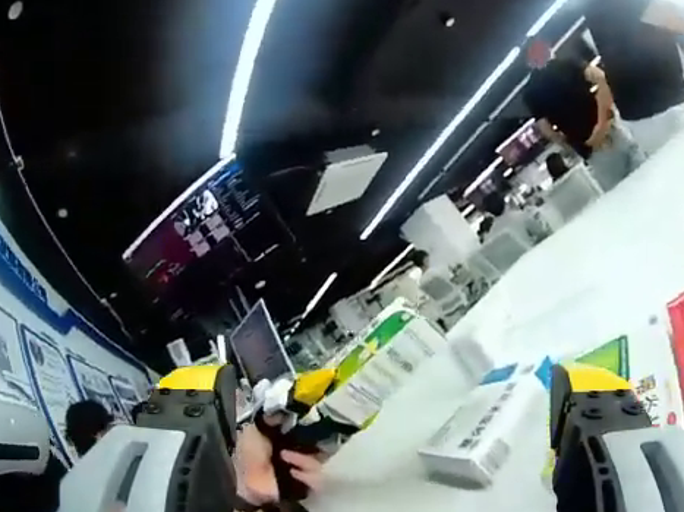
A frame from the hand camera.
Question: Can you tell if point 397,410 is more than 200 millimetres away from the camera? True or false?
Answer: true

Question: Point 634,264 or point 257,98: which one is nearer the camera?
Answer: point 634,264

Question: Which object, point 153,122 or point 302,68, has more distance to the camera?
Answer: point 302,68

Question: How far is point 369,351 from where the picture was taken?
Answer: approximately 269 millimetres

